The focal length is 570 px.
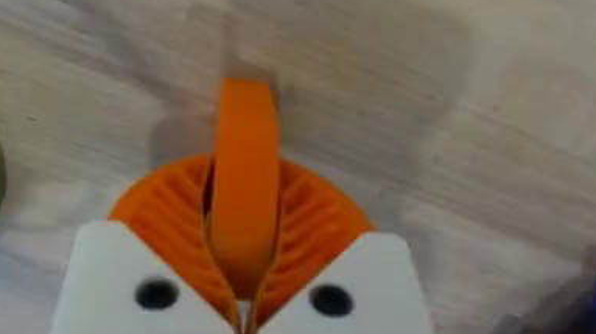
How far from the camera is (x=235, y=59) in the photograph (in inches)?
8.90

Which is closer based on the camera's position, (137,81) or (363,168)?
(137,81)

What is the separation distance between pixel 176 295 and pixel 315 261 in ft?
0.138

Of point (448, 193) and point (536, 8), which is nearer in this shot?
point (536, 8)

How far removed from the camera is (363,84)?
24.1 centimetres

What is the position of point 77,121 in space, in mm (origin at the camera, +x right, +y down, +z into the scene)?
(-91, -18, 225)

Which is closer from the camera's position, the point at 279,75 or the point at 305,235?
the point at 305,235

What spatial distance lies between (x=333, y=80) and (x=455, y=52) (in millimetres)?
51

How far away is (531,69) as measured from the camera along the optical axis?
0.252 meters

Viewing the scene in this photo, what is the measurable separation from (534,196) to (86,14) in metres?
0.215

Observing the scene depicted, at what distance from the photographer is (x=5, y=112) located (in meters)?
0.218

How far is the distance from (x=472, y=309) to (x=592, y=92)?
0.120 m

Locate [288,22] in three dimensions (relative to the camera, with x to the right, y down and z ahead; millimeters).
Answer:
(-4, -57, 223)

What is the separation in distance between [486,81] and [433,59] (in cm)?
2.6

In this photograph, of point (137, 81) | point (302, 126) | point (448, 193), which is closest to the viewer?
point (137, 81)

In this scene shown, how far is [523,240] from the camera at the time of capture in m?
0.291

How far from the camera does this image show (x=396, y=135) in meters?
0.254

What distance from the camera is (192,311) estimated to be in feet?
0.435

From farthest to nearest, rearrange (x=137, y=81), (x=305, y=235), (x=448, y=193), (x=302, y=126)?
1. (x=448, y=193)
2. (x=302, y=126)
3. (x=137, y=81)
4. (x=305, y=235)

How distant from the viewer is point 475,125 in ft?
0.850

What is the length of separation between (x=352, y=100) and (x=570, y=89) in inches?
3.73

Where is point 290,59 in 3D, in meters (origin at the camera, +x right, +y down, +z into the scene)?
(-0.003, -0.044, 0.230)

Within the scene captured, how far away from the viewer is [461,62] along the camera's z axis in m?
0.245
